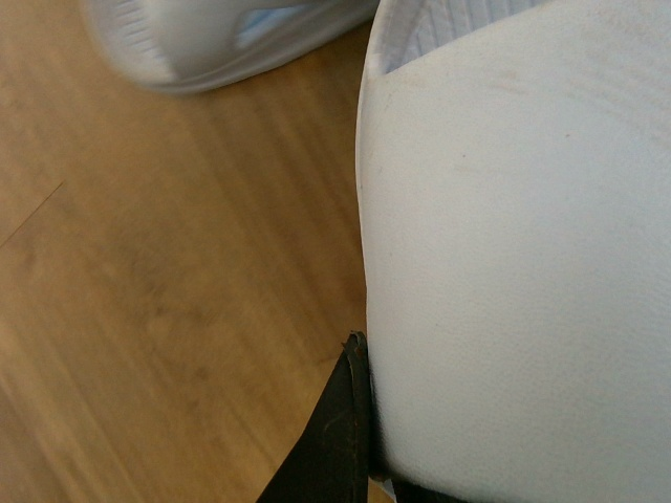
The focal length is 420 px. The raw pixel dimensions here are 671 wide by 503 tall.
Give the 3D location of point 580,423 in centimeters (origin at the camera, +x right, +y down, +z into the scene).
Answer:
(3.7, 2.5, 6.3)

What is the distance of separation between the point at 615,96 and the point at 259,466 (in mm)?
247

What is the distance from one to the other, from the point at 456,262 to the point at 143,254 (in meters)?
0.213

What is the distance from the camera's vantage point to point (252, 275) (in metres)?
0.207

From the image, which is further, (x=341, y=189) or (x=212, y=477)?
(x=212, y=477)

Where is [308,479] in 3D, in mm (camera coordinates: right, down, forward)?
(-4, 33, 61)

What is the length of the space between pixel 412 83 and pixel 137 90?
0.590ft

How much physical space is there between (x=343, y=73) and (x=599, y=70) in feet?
0.325

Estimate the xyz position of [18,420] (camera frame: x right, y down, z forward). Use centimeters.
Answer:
(-27.7, 14.3, 36.3)

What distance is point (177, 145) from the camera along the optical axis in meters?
0.204

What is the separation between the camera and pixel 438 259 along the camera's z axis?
0.226 feet

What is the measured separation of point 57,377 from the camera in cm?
31.5

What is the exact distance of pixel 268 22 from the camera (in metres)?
0.135

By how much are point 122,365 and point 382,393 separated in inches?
9.94

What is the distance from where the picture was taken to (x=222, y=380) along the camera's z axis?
0.782ft

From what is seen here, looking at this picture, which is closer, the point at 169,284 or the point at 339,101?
the point at 339,101

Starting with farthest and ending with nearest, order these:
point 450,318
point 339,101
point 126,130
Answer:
point 126,130 > point 339,101 > point 450,318

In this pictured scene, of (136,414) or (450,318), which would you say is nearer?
(450,318)

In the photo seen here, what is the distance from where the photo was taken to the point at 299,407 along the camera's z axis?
21.8 centimetres

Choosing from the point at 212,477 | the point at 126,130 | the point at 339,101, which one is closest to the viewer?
the point at 339,101

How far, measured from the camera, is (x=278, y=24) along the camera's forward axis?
137 mm

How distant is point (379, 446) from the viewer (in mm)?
76

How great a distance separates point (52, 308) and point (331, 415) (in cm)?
29.7
